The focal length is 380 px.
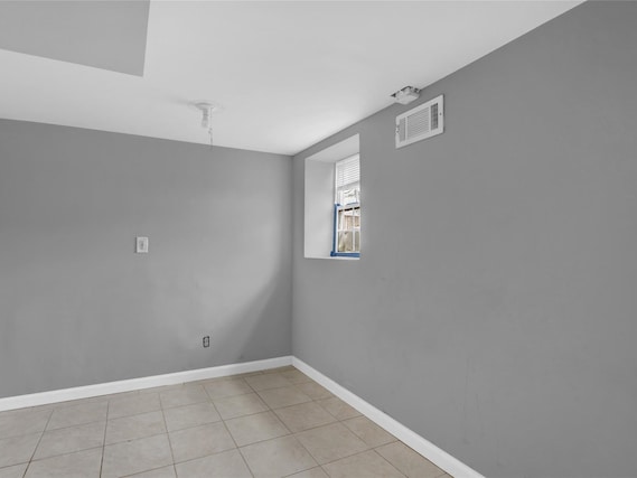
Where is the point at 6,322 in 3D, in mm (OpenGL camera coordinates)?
(-2607, -701, -3156)

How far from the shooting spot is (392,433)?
278 cm

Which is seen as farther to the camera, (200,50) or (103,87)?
(103,87)

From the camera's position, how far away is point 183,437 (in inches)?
107

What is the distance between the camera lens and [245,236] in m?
4.17

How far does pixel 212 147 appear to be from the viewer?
4.01m

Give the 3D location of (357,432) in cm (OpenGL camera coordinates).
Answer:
(28, -141, -280)

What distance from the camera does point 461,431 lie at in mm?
2258

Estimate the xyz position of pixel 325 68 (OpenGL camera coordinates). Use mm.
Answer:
(39, 1033, -2329)

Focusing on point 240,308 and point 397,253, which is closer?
point 397,253

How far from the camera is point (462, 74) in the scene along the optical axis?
2304 mm

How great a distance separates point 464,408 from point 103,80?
3034 millimetres

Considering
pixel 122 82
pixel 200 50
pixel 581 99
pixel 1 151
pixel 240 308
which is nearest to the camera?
pixel 581 99

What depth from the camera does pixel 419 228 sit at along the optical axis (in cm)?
260

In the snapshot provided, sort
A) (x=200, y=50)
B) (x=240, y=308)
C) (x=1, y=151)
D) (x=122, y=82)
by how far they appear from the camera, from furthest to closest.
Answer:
1. (x=240, y=308)
2. (x=1, y=151)
3. (x=122, y=82)
4. (x=200, y=50)

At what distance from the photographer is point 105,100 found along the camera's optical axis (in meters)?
2.81

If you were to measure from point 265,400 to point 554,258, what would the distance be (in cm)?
259

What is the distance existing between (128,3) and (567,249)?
7.73 feet

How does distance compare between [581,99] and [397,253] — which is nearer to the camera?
[581,99]

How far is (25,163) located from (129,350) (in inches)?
73.8

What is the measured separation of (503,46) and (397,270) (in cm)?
151

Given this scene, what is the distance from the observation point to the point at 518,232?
1.97 m

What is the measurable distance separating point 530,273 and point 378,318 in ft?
4.26
